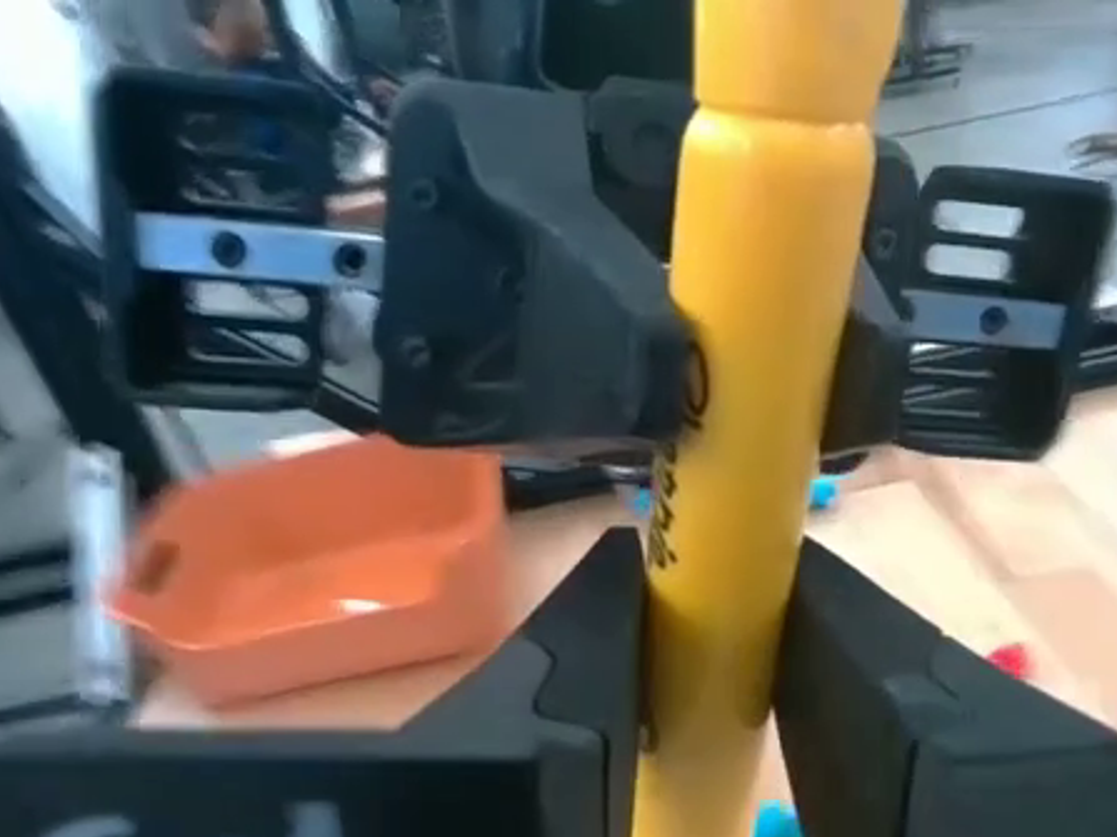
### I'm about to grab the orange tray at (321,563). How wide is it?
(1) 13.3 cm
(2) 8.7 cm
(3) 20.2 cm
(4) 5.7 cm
3

